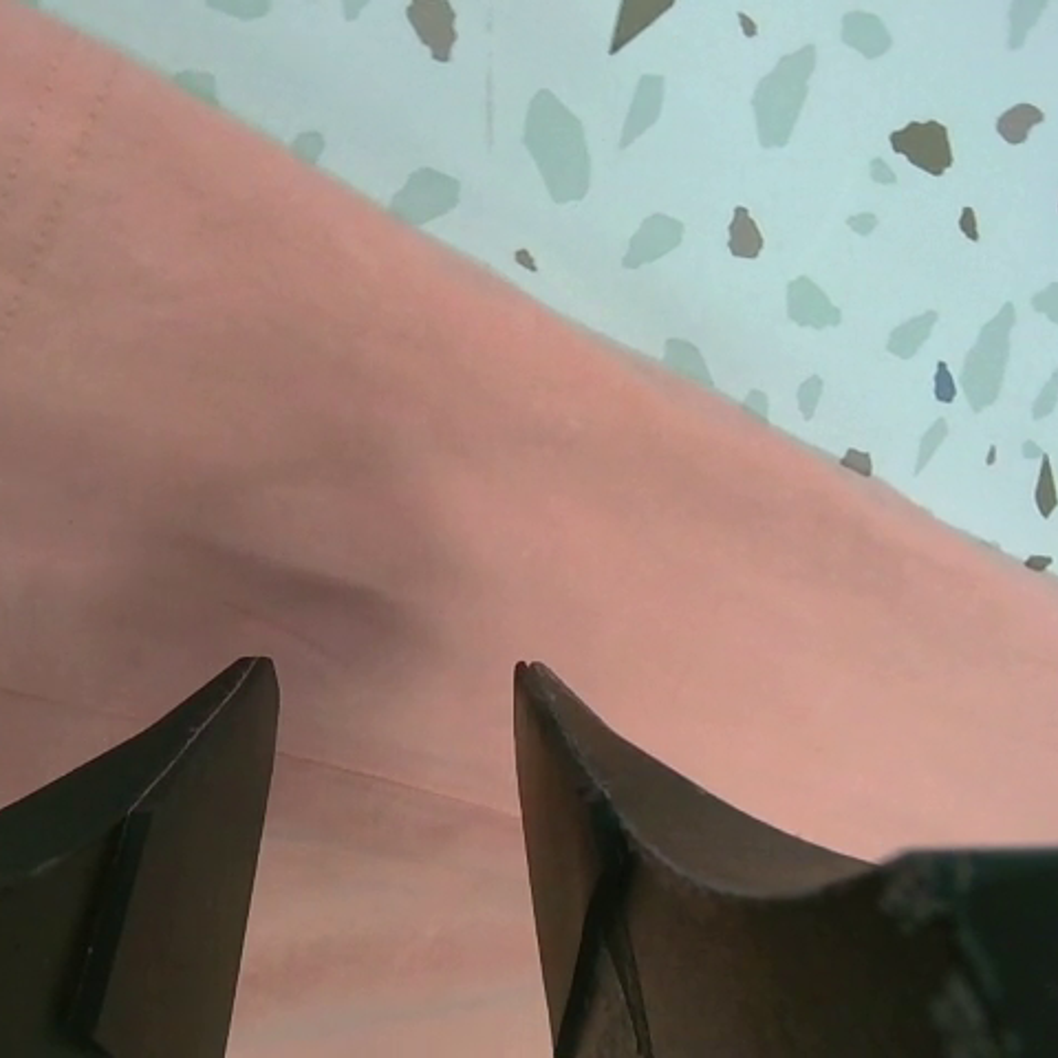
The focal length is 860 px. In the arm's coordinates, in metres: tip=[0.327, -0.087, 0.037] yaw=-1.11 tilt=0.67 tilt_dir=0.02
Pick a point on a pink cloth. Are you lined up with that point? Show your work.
Pink cloth: at (144, 413)
Where the gripper would land if it went straight down: (354, 627)
Offset right in the picture ≈ -0.036 m
Offset up in the picture ≈ 0.044 m
Picture right, in the arm's axes = (cos(yaw), sin(yaw)) = (cos(-1.11), sin(-1.11)) = (0.445, -0.896)
Picture up, in the arm's axes = (-sin(yaw), cos(yaw)) = (0.896, 0.445)
Move = offset right × picture right + offset up × picture up = -0.036 × (0.445, -0.896) + 0.044 × (0.896, 0.445) = (0.023, 0.052) m
New position = tip + move = (0.327, -0.087) + (0.023, 0.052) = (0.350, -0.035) m
Distance to move = √(0.023² + 0.052²) = 0.057 m
Lined up (within 0.02 m)? 0.057 ≥ 0.02, so no
